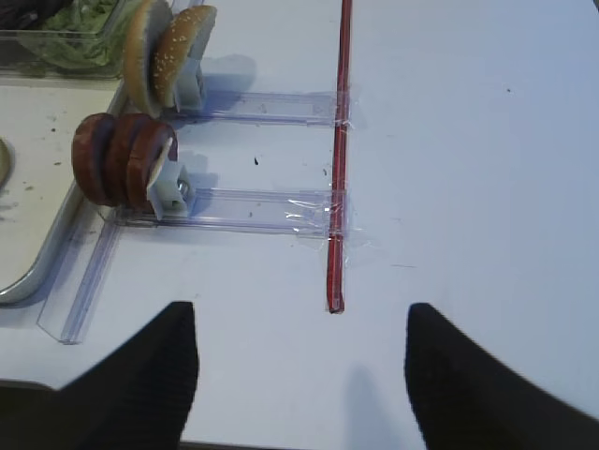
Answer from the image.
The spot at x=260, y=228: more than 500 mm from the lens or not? No.
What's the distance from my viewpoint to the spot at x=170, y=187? Around 311 mm.
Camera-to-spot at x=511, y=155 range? Around 373 mm.
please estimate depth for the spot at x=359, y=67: Around 443 mm.
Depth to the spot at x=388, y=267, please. Around 316 mm.
